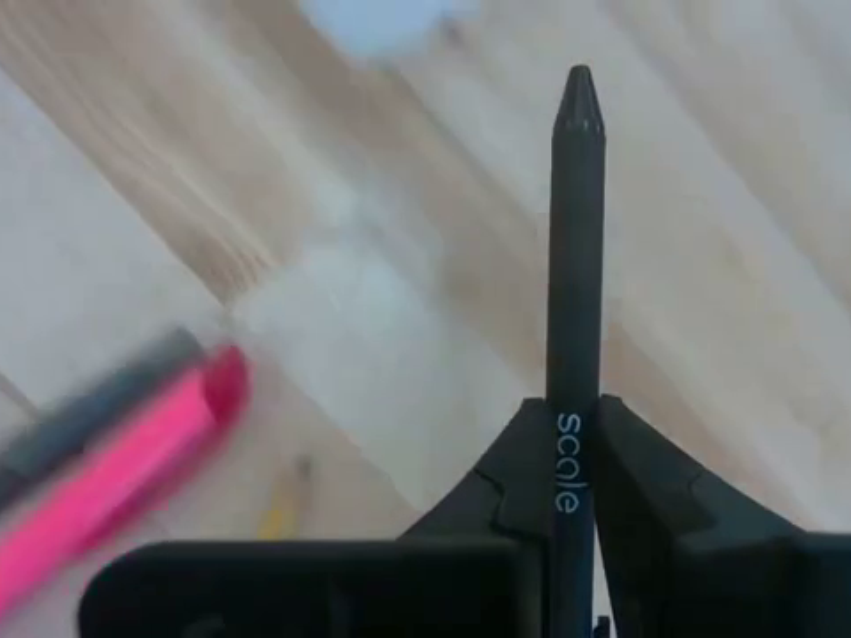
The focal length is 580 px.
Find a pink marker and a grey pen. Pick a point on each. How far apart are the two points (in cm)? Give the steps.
Pink marker: pixel (167, 433), depth ≈ 12.6 cm
Grey pen: pixel (80, 419), depth ≈ 12.9 cm
Gap across the image ≈ 2.1 cm
Depth gap = 12.9 − 12.6 = 0.3 cm
Total distance = √(gap across the image² + depth gap²) = √(2.1² + 0.3²) = 2.1 cm
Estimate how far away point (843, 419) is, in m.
0.20
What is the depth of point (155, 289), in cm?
13.8
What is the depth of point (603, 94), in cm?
18.7
